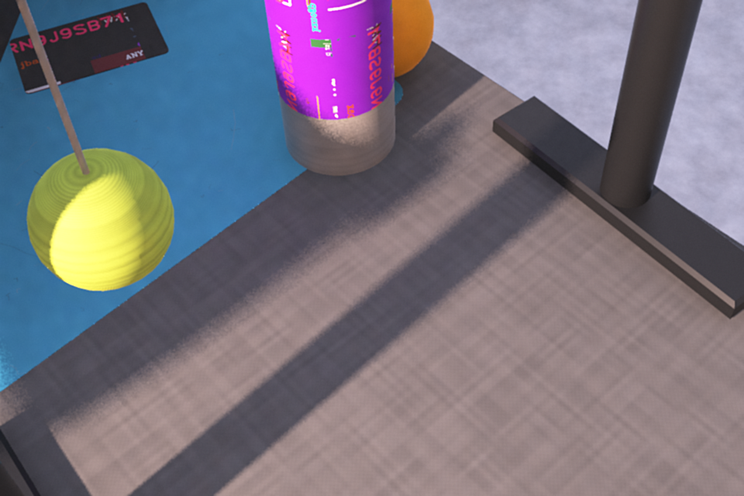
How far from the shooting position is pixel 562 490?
40.2cm

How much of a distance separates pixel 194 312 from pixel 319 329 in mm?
60

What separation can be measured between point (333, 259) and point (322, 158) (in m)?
0.059

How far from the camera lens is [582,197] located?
49.5 centimetres

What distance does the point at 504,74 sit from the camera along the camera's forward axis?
194.1 centimetres

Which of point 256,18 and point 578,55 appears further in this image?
point 578,55

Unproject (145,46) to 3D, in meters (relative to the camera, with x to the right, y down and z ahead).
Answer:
(-0.136, -0.121, 0.591)

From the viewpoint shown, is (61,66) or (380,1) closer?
(380,1)

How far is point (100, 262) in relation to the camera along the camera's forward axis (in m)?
0.262

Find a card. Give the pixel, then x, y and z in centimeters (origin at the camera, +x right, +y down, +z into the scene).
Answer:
(90, 46), at (-16.9, -12.1, 59.2)

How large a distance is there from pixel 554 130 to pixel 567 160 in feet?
0.072

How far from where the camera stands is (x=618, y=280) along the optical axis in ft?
1.537

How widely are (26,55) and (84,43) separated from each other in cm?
3.4

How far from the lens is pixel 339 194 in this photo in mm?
510

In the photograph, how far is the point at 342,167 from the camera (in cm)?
51.3

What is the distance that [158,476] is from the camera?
1.355ft

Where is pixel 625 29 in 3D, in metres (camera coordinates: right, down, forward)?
(0.516, -0.445, 2.014)

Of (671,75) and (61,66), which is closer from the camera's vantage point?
(671,75)
